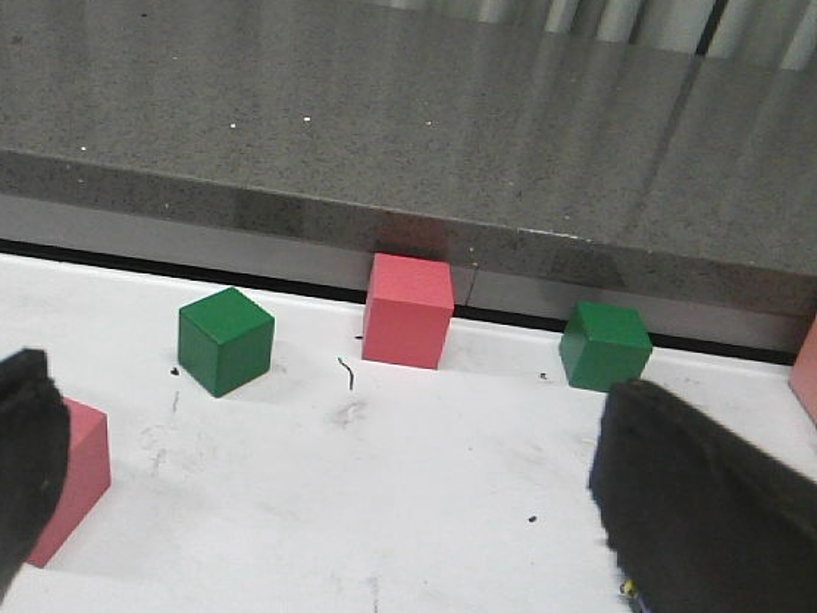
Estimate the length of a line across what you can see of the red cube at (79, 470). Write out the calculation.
Actual span ≈ 7.3 cm
Edges: (64, 544), (93, 407)
Span in pixels = √((93 − 64)² + (544 − 407)²) = 140 px
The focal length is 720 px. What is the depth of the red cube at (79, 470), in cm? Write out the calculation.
Distance from the camera = focal length × actual span / span in pixels = 720 × 7.3 / 140 = 37.5 cm
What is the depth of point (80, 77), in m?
0.681
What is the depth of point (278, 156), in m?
0.601
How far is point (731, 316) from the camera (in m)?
0.590
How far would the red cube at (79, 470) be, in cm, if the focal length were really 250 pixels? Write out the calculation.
Distance from the camera = focal length × actual span / span in pixels = 250 × 7.3 / 140 = 13.0 cm
